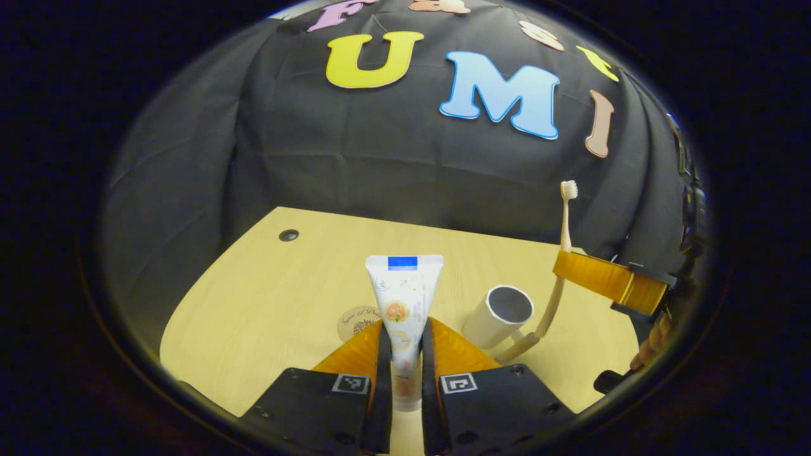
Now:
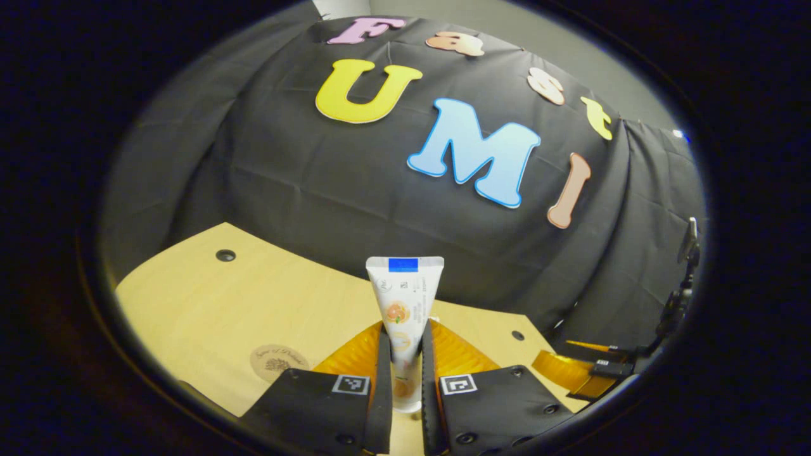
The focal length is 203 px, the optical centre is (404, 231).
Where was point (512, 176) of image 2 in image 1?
[544, 111]
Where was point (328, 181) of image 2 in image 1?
[368, 142]
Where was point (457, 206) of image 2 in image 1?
[499, 143]
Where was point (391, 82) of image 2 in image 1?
[396, 46]
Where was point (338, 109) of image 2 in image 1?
[354, 78]
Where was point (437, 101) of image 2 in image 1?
[449, 54]
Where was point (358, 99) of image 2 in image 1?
[370, 66]
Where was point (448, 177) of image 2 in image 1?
[484, 117]
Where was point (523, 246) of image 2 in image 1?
[568, 178]
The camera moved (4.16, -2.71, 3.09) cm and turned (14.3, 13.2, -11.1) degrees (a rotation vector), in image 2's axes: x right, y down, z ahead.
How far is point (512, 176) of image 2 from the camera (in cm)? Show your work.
In image 1: (544, 111)
Lens distortion: too large to triangulate
Depth ≈ 65.3 cm
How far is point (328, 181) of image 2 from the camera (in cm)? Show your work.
In image 1: (368, 142)
Lens distortion: too large to triangulate
Depth ≈ 67.8 cm
